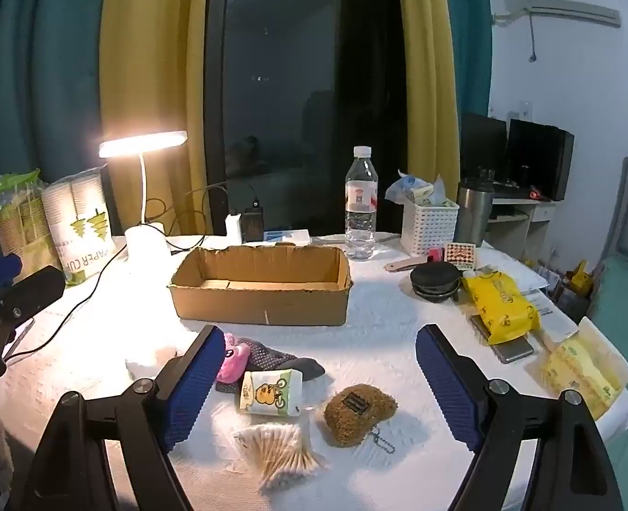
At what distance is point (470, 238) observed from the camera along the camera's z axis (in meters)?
0.584

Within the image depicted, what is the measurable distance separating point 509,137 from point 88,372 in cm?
220.8

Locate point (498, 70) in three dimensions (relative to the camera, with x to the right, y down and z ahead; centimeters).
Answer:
(135.7, -136.6, 145.9)

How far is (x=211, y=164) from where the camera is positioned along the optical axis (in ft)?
2.942

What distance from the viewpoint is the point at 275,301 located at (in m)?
0.377

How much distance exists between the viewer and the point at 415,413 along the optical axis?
265 millimetres

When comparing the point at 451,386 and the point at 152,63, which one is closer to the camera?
the point at 451,386

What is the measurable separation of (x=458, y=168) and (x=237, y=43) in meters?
1.002

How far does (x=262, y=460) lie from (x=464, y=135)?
5.399 feet

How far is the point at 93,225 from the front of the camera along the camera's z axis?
1.521ft

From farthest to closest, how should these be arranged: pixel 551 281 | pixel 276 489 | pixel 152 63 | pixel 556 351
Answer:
1. pixel 551 281
2. pixel 152 63
3. pixel 556 351
4. pixel 276 489

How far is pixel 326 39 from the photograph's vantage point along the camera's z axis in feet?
2.848

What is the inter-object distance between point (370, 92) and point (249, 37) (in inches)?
21.41

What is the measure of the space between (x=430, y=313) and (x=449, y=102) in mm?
937

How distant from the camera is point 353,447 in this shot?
0.772 feet

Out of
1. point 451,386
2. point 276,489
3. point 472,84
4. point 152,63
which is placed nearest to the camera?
point 451,386

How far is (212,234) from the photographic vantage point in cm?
85.9

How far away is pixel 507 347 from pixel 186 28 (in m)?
0.979

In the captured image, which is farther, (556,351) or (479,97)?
(479,97)

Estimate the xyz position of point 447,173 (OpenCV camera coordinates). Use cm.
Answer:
(55.8, -34.0, 107.4)

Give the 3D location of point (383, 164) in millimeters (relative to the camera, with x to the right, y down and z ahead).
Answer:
(297, -389, 1156)

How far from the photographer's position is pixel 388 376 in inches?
12.51

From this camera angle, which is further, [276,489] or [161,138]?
[161,138]
